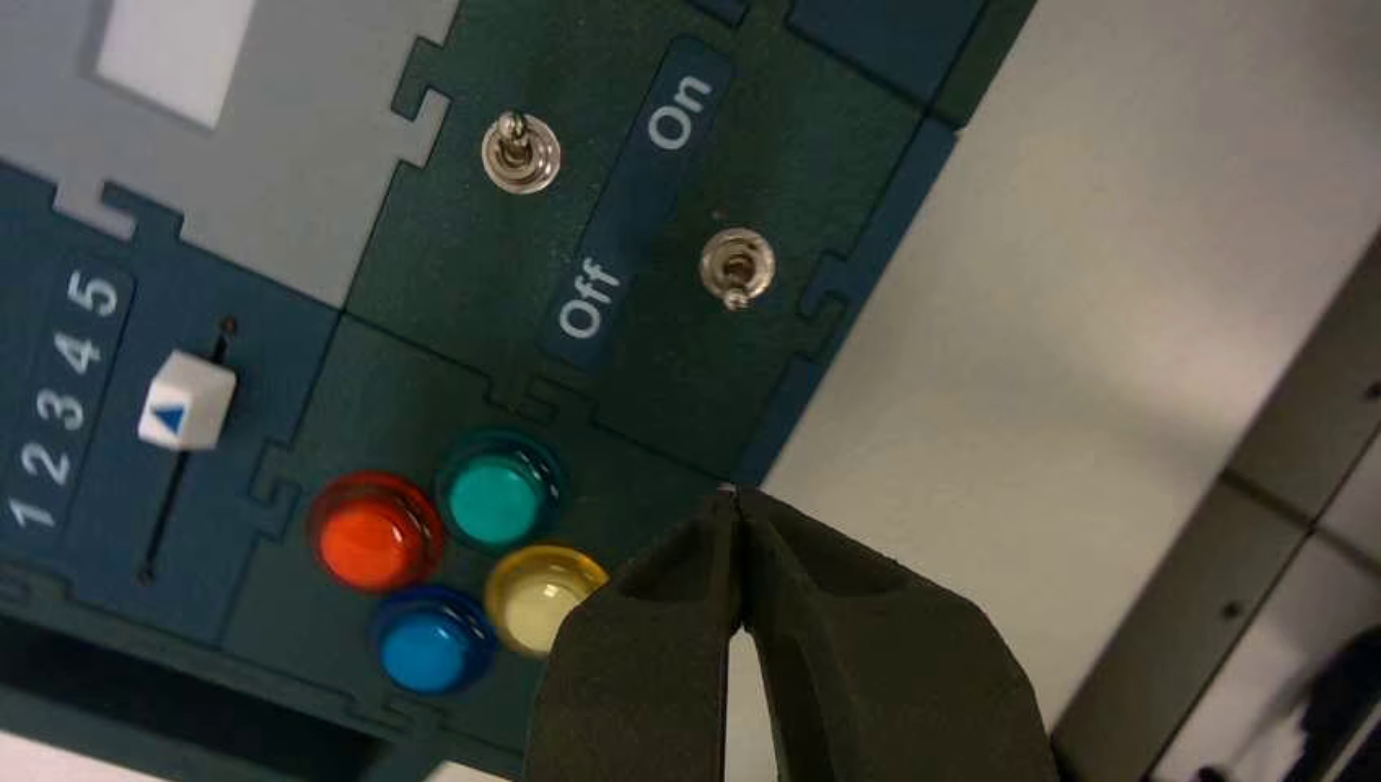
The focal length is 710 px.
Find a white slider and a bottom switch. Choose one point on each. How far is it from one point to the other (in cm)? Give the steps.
White slider: pixel (186, 403), depth: about 15.1 cm
Bottom switch: pixel (736, 266), depth: about 16.3 cm
Gap across the image: about 12.3 cm
Depth gap = 16.3 - 15.1 = 1.2 cm
Distance = sqrt(gap across the image^2 + depth gap^2) = sqrt(12.3^2 + 1.2^2) = 12.4 cm
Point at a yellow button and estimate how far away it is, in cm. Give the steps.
Location: (538, 592)
Opposite edges: (498, 636), (572, 547)
Size in pixels = sqrt((572 - 498)^2 + (636 - 547)^2) = 116 px
True size: about 3.1 cm
Depth = focal length * true size / size in pixels = 710 * 3.1 / 116 = 19.0 cm
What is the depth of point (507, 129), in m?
0.152
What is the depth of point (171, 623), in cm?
18.1
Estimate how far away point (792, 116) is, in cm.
15.6
